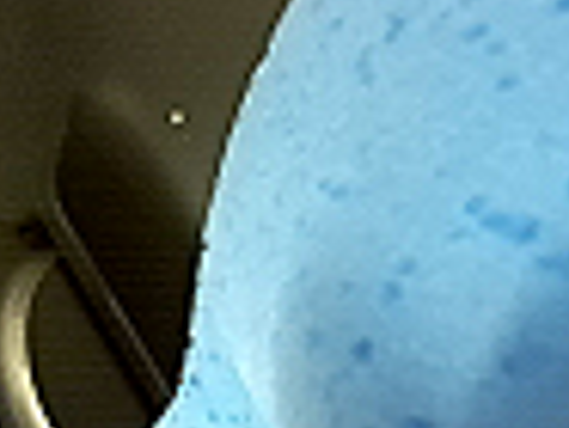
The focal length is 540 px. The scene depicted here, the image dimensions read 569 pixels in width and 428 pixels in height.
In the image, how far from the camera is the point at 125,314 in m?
0.212

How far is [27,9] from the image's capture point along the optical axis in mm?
262

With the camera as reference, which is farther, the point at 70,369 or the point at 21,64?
the point at 21,64

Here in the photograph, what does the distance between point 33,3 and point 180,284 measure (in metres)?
0.156

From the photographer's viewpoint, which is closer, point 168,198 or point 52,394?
point 52,394

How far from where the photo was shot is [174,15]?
0.231m

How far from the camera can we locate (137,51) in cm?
23.8

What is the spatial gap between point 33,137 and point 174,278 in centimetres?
12.4

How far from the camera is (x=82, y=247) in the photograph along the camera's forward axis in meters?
0.209

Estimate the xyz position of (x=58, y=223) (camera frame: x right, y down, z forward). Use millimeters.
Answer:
(-90, 4, 209)

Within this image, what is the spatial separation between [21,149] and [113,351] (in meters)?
0.142

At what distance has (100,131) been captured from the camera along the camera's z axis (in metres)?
0.233

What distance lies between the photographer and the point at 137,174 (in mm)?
231

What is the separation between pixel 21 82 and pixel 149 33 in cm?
9.2

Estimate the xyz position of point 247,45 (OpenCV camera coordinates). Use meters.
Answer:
(-0.015, -0.069, 0.223)

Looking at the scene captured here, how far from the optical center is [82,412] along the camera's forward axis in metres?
0.189
